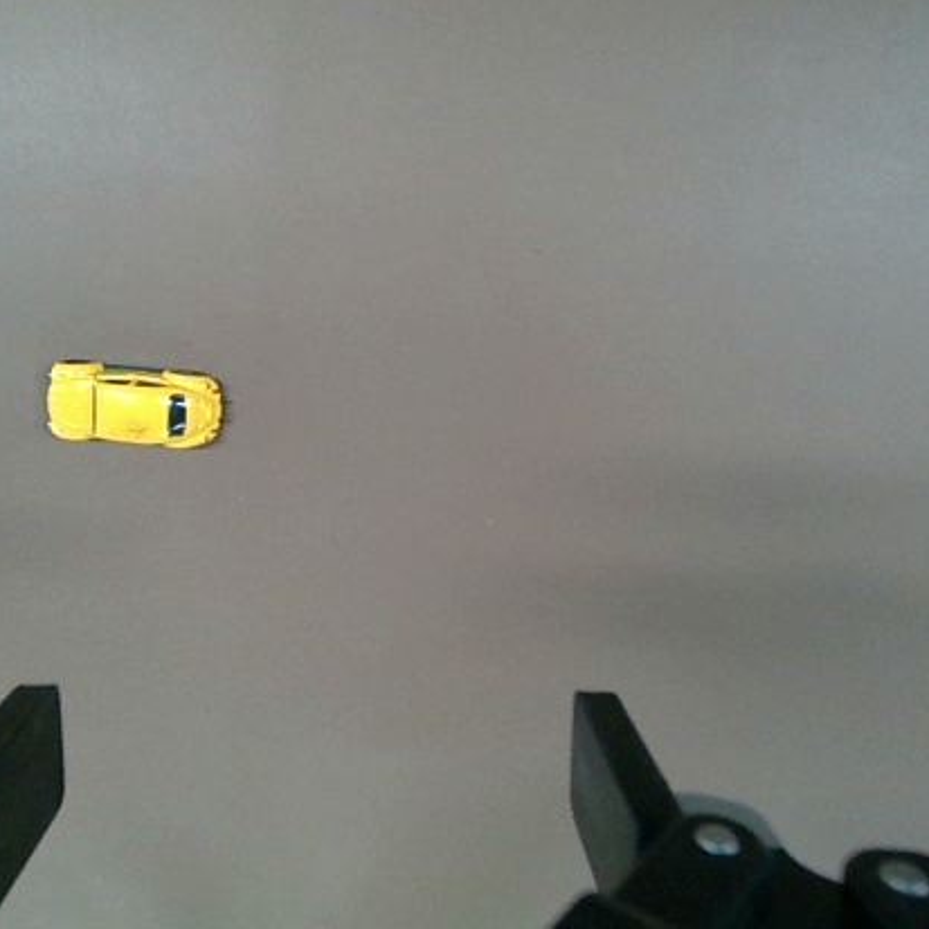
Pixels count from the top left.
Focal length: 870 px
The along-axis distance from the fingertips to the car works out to 35 cm.
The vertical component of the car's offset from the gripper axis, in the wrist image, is 1 cm up.
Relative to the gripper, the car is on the left.
